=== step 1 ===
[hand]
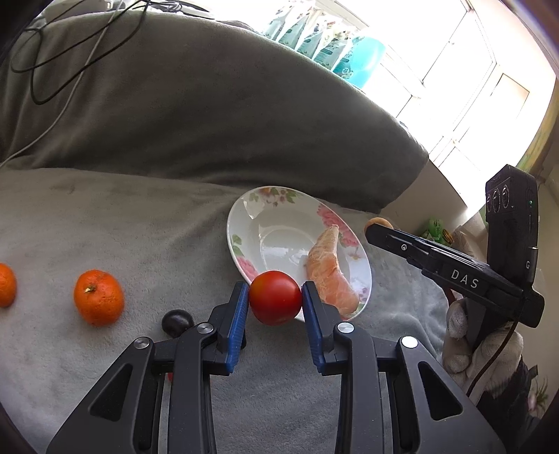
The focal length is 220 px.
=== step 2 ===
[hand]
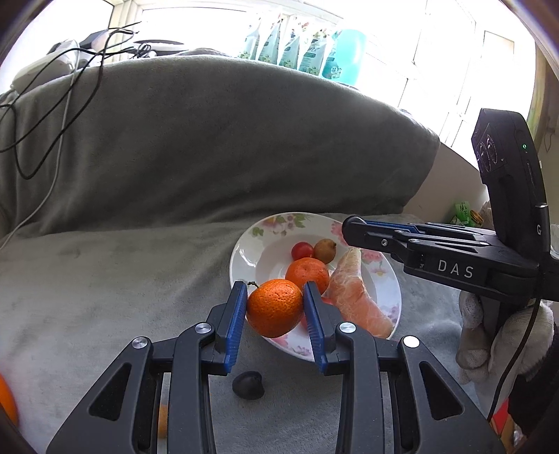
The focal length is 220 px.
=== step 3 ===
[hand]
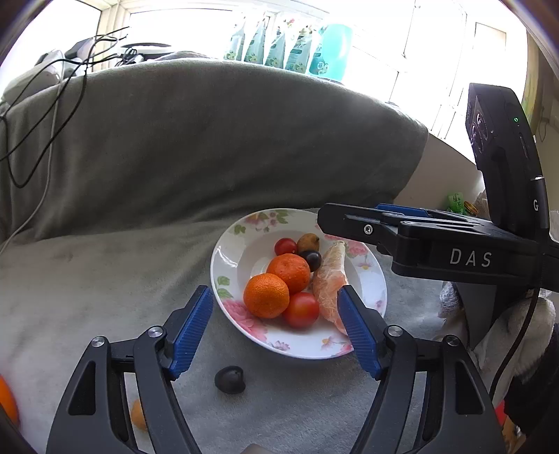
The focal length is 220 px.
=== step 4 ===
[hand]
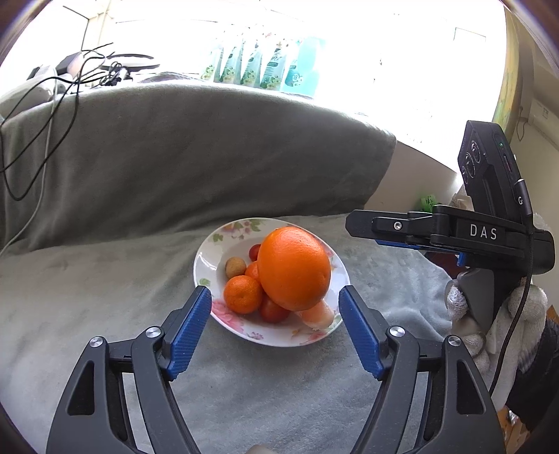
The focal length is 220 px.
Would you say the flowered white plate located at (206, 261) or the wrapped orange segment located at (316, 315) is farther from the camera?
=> the flowered white plate
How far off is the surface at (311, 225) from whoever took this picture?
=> 36.5cm
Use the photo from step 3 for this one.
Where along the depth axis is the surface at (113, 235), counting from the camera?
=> 20.8cm
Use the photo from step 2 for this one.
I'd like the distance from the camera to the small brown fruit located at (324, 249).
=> 22.9cm
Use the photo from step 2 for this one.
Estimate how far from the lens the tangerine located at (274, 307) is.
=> 10.8cm
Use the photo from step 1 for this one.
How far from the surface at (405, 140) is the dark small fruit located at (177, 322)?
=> 44.0cm
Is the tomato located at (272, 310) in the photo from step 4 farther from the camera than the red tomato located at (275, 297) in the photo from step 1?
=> yes
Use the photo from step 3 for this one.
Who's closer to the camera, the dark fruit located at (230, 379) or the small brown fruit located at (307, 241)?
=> the dark fruit
